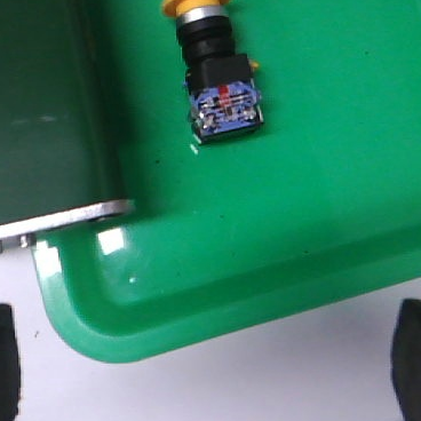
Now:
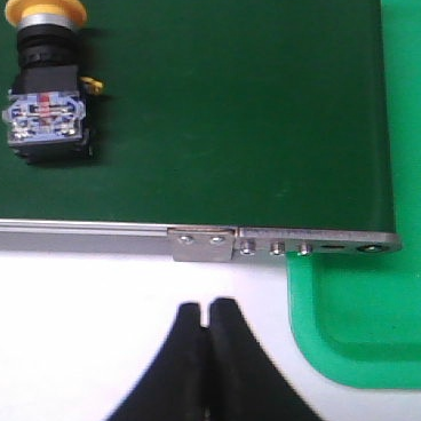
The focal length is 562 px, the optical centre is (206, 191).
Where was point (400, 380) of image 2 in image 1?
[174, 342]
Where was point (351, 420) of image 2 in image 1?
[148, 386]
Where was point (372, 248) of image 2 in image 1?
[100, 216]
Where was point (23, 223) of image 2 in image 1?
out of view
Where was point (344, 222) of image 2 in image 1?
[55, 198]
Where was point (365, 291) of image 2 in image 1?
[141, 243]
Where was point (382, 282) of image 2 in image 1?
[158, 228]
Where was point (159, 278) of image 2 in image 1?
out of view
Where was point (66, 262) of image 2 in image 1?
out of view
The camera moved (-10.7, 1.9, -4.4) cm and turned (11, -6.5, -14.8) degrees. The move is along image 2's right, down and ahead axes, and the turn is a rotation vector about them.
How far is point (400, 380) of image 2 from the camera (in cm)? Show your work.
In image 1: (174, 342)
Lens distortion: small
Corrected for the turn = (174, 342) rotated by (-11, 6.5, 14.8) degrees = (183, 457)
Disparity in x = 183 - 400 = -217 px
Pixels from centre = 183 - 206 = -23 px
Depth = (focal length * move right - pixels from centre * move ahead) / disparity = (562 * (-10.7) - (-23) * (-4.4)) / (-217) = (-6013.4 - 101.2) / (-217) = -6114.6 / (-217) = 28.2 cm
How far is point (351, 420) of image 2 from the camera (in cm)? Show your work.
In image 1: (148, 386)
Lens distortion: small
Corrected for the turn = (148, 386) rotated by (-11, 6.5, 14.8) degrees = (143, 498)
Disparity in x = 143 - 351 = -208 px
Pixels from centre = 143 - 206 = -63 px
Depth = (focal length * move right - pixels from centre * move ahead) / disparity = (562 * (-10.7) - (-63) * (-4.4)) / (-208) = (-6013.4 - 277.2) / (-208) = -6290.6 / (-208) = 30.2 cm
